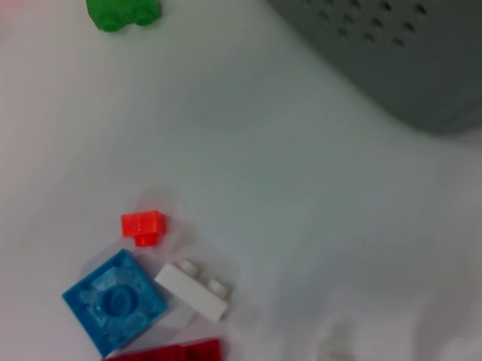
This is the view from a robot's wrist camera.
width of the red block at x=146, y=226: 19 mm.
est. distance the green block at x=111, y=15 to the red block at x=146, y=226: 99 mm.
the green block at x=111, y=15 z distance from camera: 212 mm.
